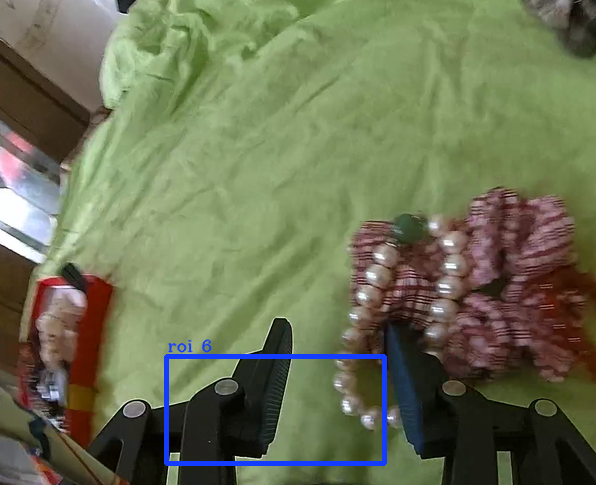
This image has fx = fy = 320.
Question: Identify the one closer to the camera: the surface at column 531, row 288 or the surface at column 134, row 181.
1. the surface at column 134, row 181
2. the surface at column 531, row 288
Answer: 2

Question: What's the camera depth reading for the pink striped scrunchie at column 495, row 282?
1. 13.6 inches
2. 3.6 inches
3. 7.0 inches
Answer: 2

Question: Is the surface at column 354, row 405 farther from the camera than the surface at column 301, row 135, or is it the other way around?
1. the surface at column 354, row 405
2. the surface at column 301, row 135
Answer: 2

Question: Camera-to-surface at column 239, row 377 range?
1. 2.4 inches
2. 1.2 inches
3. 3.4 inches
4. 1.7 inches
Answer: 3

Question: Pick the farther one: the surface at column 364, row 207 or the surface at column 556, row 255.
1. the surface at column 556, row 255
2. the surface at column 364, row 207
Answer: 2

